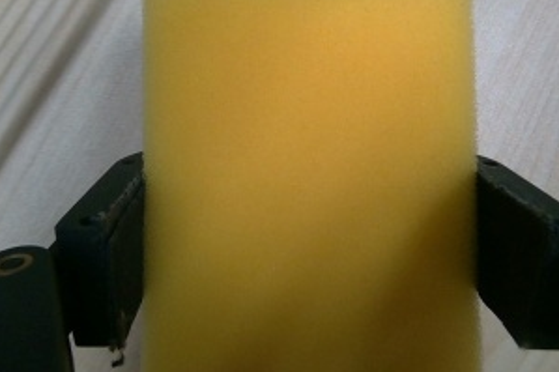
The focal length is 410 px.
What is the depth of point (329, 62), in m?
0.075
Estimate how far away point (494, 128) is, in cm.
12.2
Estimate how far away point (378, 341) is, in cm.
7.8
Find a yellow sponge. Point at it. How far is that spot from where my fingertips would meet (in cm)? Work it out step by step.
Where the fingertips would meet: pixel (302, 174), depth ≈ 11.4 cm
Yellow sponge: pixel (307, 156), depth ≈ 7.6 cm
Ahead = object depth - fingertip depth = 7.6 - 11.4 = -3.8 cm
Right of the fingertips ≈ -0.2 cm
Down from the fingertips ≈ -0.6 cm
Straight-line distance = √(ahead² + right² + down²) = √((-3.8)² + (-0.2)² + (-0.6)²) = 3.9 cm
